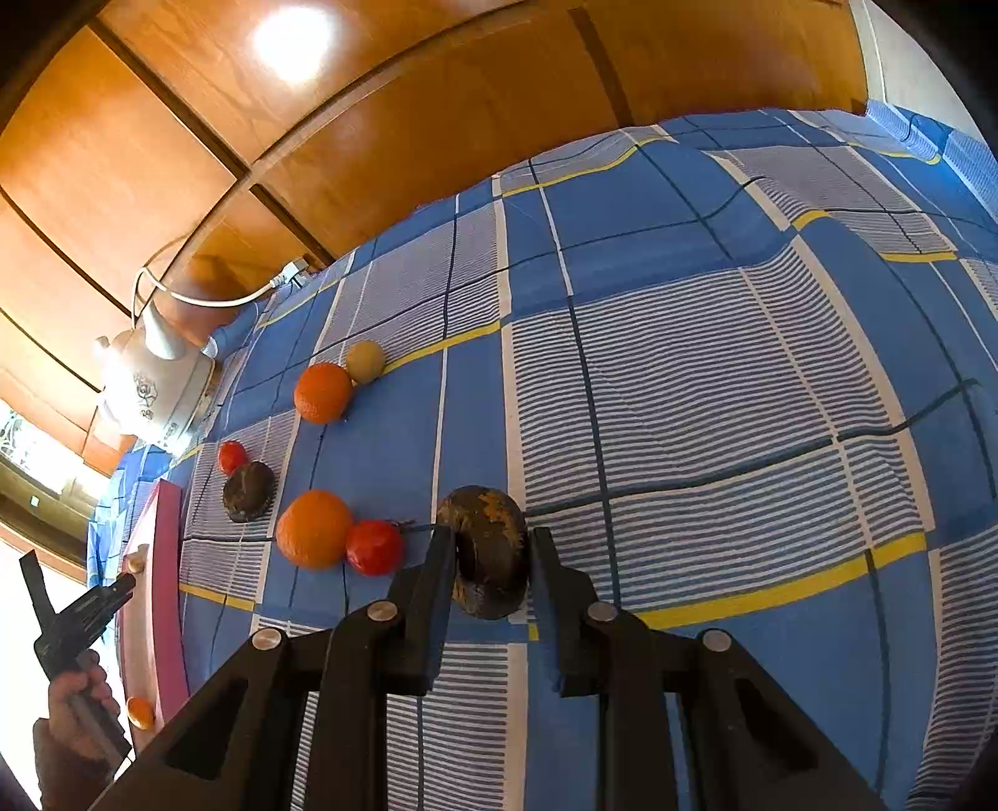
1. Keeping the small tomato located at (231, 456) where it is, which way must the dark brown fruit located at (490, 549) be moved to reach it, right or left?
Left
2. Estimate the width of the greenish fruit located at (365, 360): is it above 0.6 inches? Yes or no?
Yes
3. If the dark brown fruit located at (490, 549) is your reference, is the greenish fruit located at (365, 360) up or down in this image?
Up
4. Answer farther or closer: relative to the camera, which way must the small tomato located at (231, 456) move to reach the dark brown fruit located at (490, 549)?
Closer
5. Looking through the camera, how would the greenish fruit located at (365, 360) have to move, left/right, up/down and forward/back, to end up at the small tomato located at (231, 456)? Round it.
5 inches left, 3 inches down, 1 inch forward
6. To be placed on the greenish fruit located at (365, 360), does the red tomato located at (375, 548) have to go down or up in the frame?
Up
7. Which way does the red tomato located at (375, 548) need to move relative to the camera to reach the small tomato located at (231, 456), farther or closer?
Farther
